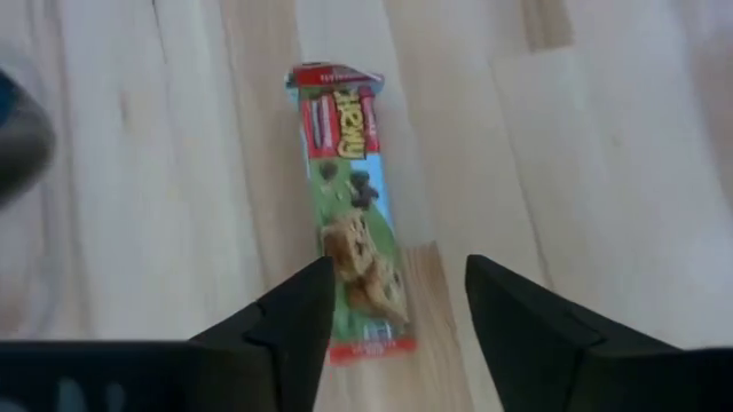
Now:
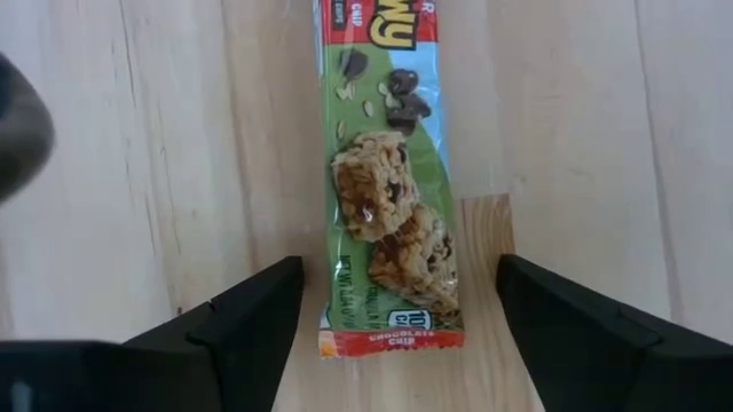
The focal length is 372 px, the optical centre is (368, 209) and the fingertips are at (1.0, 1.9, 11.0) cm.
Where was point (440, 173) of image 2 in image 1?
[388, 233]
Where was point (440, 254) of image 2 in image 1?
[393, 286]
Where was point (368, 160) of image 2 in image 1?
[342, 229]
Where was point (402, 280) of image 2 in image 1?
[370, 306]
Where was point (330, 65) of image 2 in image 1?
[314, 172]
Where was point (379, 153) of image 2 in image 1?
[349, 224]
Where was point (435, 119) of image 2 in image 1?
[382, 199]
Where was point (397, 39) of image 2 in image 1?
[355, 153]
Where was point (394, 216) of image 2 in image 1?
[361, 263]
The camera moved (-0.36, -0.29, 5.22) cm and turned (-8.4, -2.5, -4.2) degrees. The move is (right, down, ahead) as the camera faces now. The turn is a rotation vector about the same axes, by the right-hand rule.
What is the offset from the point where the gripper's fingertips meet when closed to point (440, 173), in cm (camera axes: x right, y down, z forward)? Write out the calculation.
In image 1: (388, 233)
Lens distortion: small
Without the rotation = (388, 233) rotated by (8.4, 2.5, 4.2) degrees = (405, 180)
Shift in x = 405 - 440 = -35 px
Pixels from centre = 405 - 368 = 37 px
Depth = (focal length * move right - pixels from centre * move ahead) / shift = (372 * (-0.36) - 37 * 5.22) / (-35) = (-133.92 - 193.14) / (-35) = -327.06 / (-35) = 9.3 cm
Right of the camera = (x - centre x) * depth / focal length = (440 - 368) * 9.3 / 372 = 1.8 cm
Down from the camera = (y - centre y) * depth / focal length = (173 - 209) * 9.3 / 372 = -0.9 cm
From the fingertips = (right, down, depth) - fingertips = (1.8, -0.9, 9.3) - (1.0, 1.9, 11.0) = (0.8, -2.8, -1.7) cm
Is that point where the fingertips would close? no
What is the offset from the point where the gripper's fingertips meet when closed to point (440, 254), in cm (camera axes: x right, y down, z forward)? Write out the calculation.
In image 1: (393, 286)
Lens distortion: small
Without the rotation = (393, 286) rotated by (8.4, 2.5, 4.2) degrees = (405, 233)
Shift in x = 405 - 440 = -35 px
Pixels from centre = 405 - 368 = 37 px
Depth = (focal length * move right - pixels from centre * move ahead) / shift = (372 * (-0.36) - 37 * 5.22) / (-35) = (-133.92 - 193.14) / (-35) = -327.06 / (-35) = 9.3 cm
Right of the camera = (x - centre x) * depth / focal length = (440 - 368) * 9.3 / 372 = 1.8 cm
Down from the camera = (y - centre y) * depth / focal length = (254 - 209) * 9.3 / 372 = 1.1 cm
From the fingertips = (right, down, depth) - fingertips = (1.8, 1.1, 9.3) - (1.0, 1.9, 11.0) = (0.8, -0.8, -1.7) cm
Is that point where the fingertips would close? maybe
